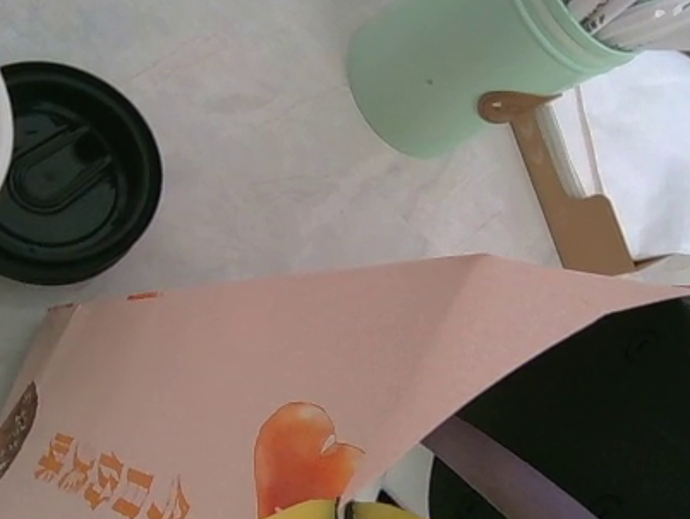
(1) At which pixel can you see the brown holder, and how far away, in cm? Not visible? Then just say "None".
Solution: 558,198, 51.7 centimeters
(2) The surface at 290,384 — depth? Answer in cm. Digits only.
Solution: 12.8
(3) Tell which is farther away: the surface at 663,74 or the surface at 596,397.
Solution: surface at 663,74
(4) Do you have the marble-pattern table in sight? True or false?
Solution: true
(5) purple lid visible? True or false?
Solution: false
